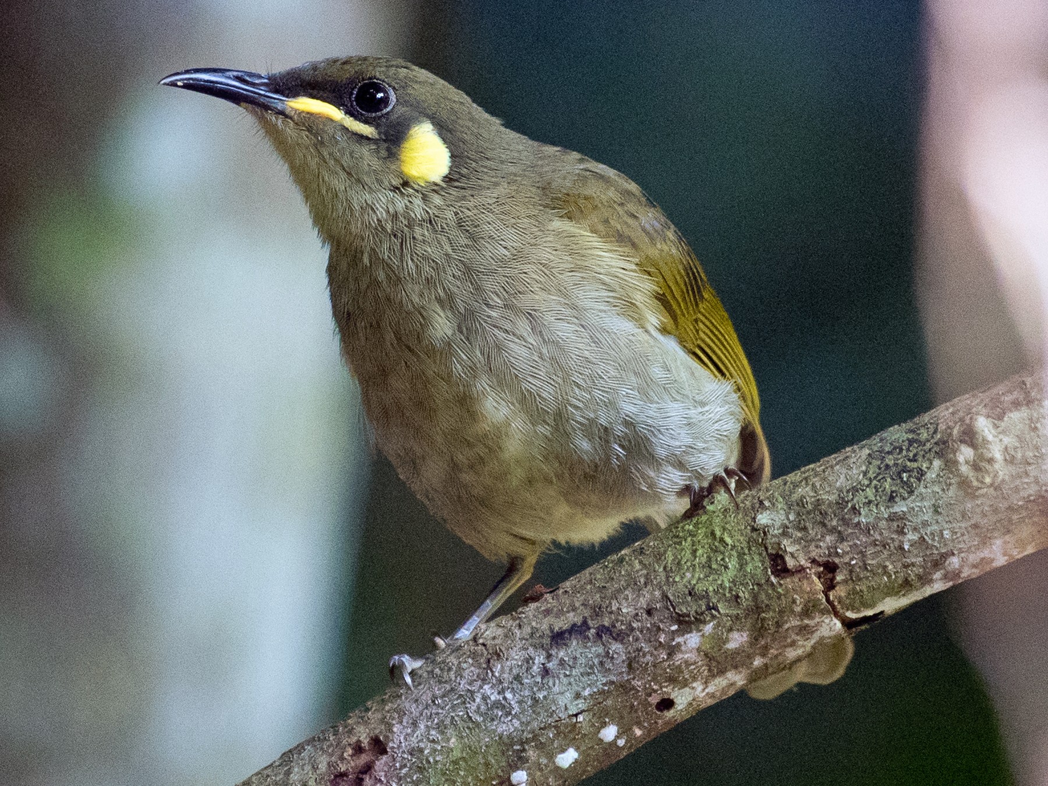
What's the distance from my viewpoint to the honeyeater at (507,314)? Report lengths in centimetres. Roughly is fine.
17cm
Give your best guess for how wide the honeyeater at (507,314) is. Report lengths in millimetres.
54mm
